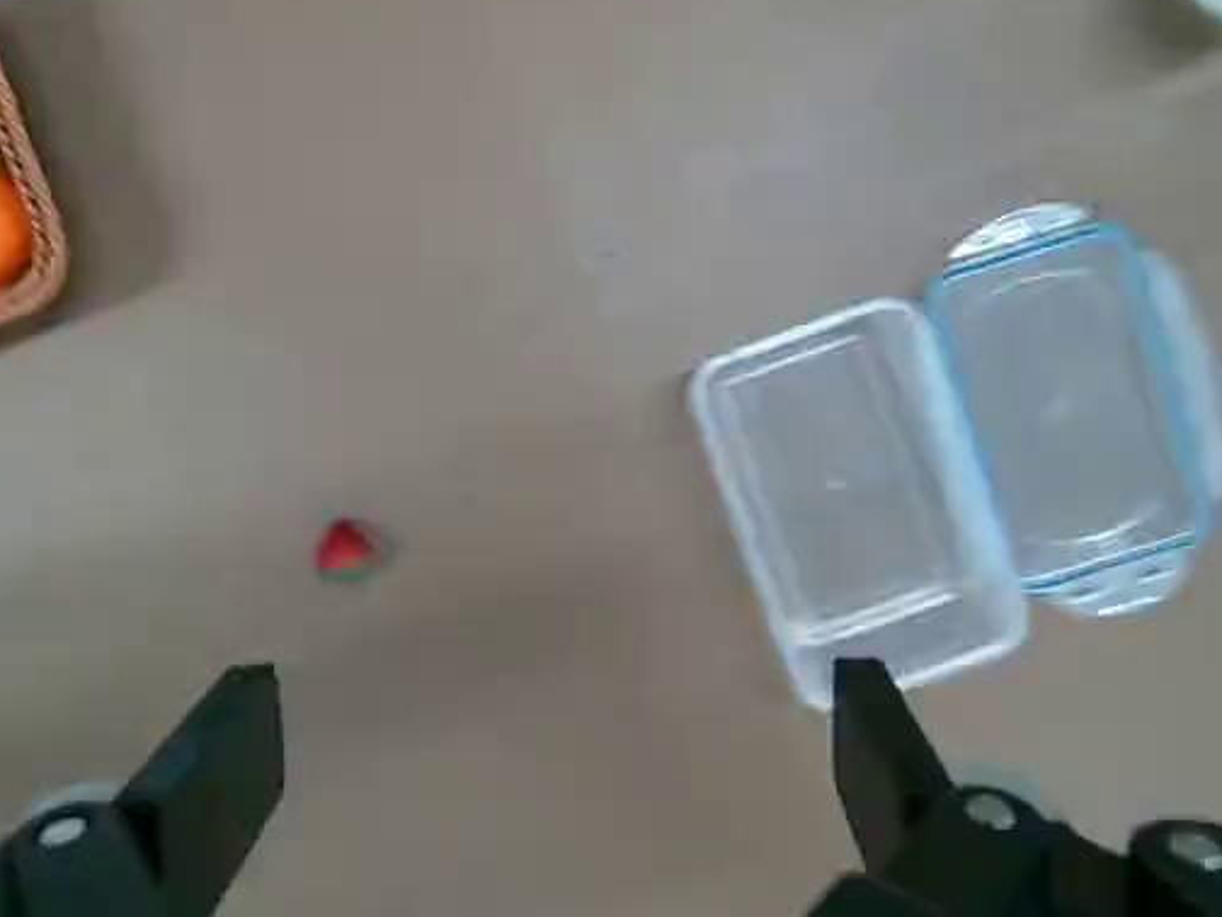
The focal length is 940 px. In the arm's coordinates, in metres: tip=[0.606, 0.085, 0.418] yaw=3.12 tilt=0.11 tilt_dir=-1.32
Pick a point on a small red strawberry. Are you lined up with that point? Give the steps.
Small red strawberry: pixel (347, 551)
Where the gripper would land: (626, 426)
Offset right in the image ≈ -0.164 m
Offset up in the image ≈ -0.072 m
Image right, in the arm's axes = (cos(yaw), sin(yaw)) = (cos(3.12), sin(3.12)) = (-1.000, 0.022)
Image up, in the arm's axes = (-sin(yaw), cos(yaw)) = (-0.022, -1.000)
Move = offset right * image right + offset up * image up = -0.164 * (-1.000, 0.022) + (-0.072) * (-0.022, -1.000) = (0.166, 0.068) m
New position = tip + move = (0.606, 0.085) + (0.166, 0.068) = (0.772, 0.153) m
Distance to move = sqrt(0.166^2 + 0.068^2) = 0.179 m
Lined up (within 0.02 m)? 0.179 >= 0.02, so no
